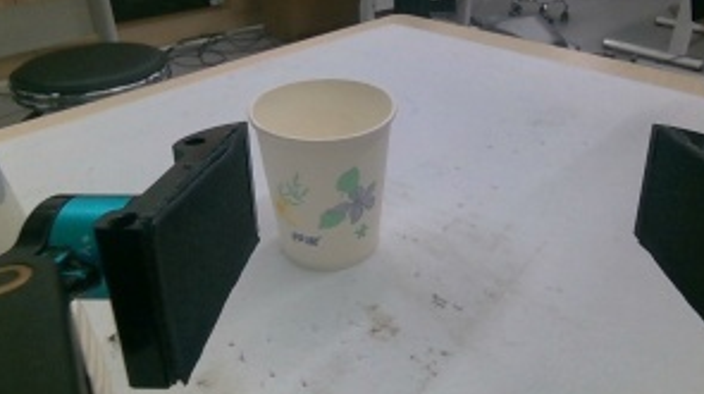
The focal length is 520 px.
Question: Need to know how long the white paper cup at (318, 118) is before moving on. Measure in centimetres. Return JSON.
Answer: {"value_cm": 9.8}

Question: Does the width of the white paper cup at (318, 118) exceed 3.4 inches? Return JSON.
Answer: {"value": false}

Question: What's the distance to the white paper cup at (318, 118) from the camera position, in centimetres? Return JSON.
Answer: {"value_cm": 27.8}

